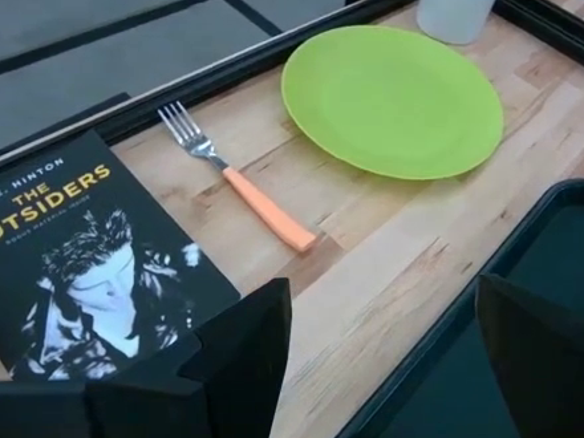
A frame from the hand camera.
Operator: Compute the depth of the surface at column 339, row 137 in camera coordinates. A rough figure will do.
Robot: 0.45 m
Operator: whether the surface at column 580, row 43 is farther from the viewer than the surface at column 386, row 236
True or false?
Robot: True
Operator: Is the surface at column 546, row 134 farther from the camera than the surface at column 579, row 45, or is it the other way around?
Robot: The surface at column 579, row 45
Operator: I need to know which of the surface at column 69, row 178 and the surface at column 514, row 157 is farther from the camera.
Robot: The surface at column 514, row 157
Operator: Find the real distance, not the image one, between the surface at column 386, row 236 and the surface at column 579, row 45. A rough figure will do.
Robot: 0.47 m
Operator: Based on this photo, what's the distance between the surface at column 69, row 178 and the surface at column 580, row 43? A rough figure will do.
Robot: 0.69 m
